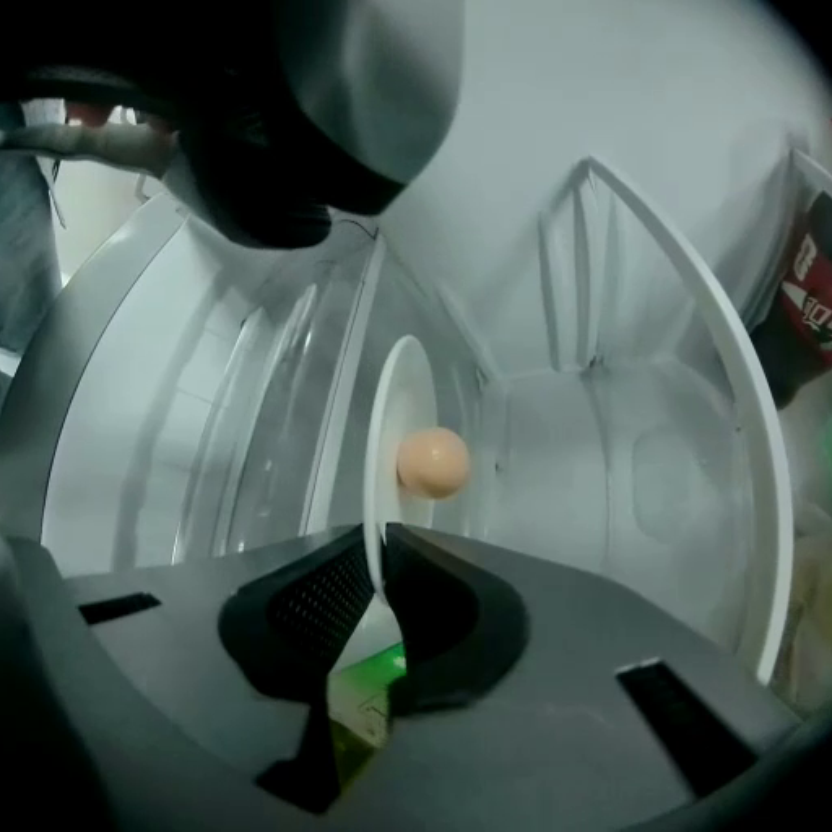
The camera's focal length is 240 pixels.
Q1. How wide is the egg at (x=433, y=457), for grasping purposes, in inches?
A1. 1.5 in.

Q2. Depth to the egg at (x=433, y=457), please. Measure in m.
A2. 0.128 m.

